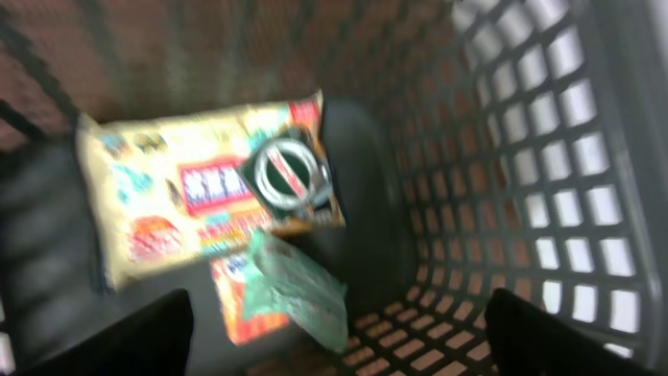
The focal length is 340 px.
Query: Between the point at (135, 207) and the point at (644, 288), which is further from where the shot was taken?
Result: point at (135, 207)
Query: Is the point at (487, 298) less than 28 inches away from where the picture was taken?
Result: yes
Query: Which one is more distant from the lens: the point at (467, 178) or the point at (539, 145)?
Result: point at (467, 178)
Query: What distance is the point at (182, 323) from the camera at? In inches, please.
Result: 3.6
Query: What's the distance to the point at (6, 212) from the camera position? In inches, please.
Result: 10.0
